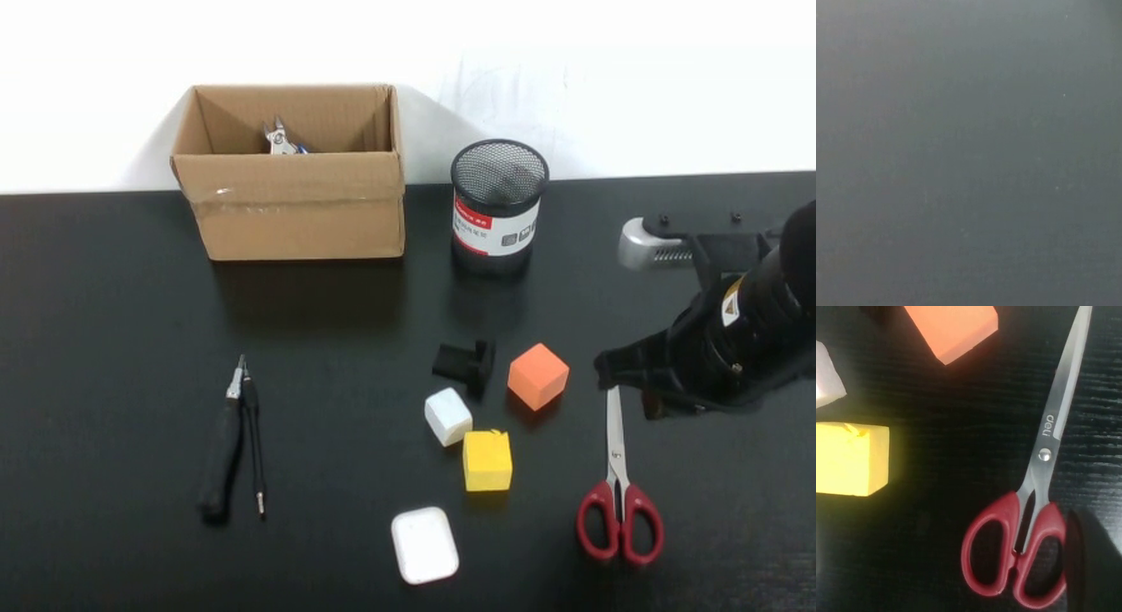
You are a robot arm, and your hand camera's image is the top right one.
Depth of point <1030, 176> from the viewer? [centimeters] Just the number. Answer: 34.6
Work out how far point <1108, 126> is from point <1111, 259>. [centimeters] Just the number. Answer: 9.5
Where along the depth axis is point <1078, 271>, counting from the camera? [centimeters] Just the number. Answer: 29.6
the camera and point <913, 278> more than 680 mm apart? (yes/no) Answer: No
